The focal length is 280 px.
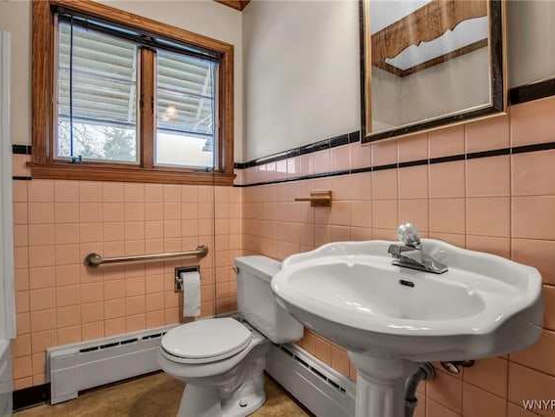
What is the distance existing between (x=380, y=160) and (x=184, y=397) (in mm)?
1321

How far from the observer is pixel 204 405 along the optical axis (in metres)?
1.22

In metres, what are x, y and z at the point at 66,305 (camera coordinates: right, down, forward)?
(-1.13, 0.52, 1.46)

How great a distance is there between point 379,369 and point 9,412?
1.58m

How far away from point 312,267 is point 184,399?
89 centimetres

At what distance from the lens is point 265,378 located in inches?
63.5

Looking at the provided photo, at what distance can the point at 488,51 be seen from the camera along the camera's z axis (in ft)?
2.61

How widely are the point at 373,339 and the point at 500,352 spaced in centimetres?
22

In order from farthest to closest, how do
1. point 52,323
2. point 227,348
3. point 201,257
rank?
point 201,257 → point 52,323 → point 227,348

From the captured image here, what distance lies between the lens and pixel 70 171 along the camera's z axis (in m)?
1.46

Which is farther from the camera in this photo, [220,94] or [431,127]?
[220,94]

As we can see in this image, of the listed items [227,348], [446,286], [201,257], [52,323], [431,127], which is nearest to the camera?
[446,286]

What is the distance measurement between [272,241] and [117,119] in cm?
120

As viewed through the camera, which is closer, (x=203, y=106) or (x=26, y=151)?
(x=26, y=151)

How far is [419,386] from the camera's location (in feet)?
3.15

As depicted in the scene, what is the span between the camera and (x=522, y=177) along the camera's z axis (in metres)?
0.75

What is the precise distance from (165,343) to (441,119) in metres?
1.35

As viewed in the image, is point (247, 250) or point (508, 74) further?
point (247, 250)

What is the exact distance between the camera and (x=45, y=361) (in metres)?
1.40

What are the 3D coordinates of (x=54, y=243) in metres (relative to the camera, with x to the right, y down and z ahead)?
(-1.17, 0.18, 1.43)

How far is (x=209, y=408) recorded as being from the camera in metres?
1.22

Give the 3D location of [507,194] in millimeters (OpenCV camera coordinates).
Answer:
(615, -38, 771)

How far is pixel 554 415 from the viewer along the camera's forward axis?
70 cm
